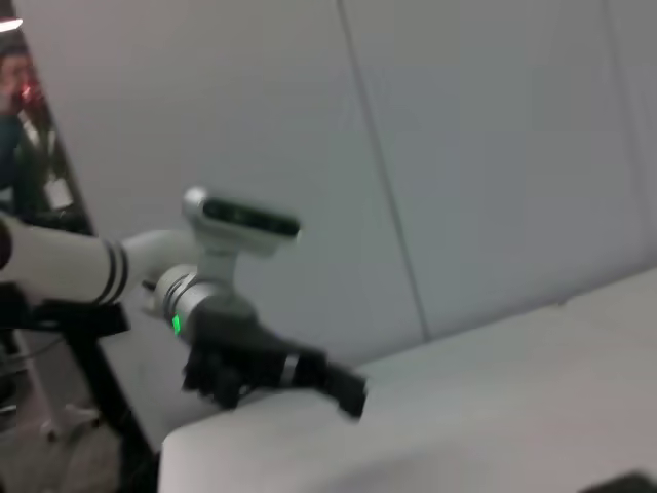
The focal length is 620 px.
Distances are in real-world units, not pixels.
The spot at pixel <559, 441> and the spot at pixel <285, 252> sit about 17.8 inches from each other.
Between the spot at pixel <247, 151> and the spot at pixel <504, 224>, the distance is 15.9 inches.
Depth-wise, of the spot at pixel <273, 384> and the spot at pixel <384, 19>, the nearer is the spot at pixel <273, 384>.
In this image, the depth of the spot at pixel <504, 224> is roughly 37.6 inches.
